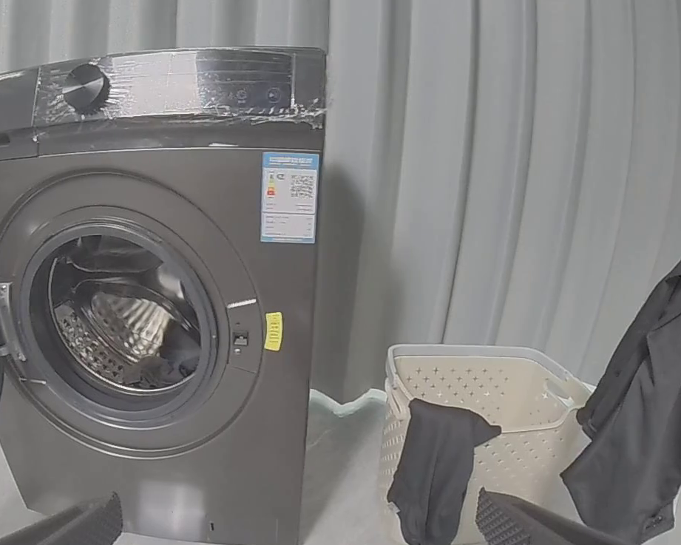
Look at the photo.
Could you figure out which of the point at [389, 197] and the point at [297, 185] is farther away?
Answer:
the point at [389, 197]
Which object, the point at [419, 430] or the point at [460, 279], has more distance to the camera?
Answer:
the point at [460, 279]
What's the distance to the point at [483, 381] from the camera position? A rough figure will do. Say it as you would aloud.
Answer:
thirty-three inches
How far is the point at [297, 185] away from the point at [460, 279]? A rough figure will do. Say it as you would aloud.
Answer:
thirty-two inches
what depth is the point at [488, 163] at
A rough figure will do. Say it as you would aloud.
Answer:
forty-two inches
Give me the range from the camera to the point at [54, 231]. A rough figure will do. Say it as you would aloud.
Answer:
seventeen inches
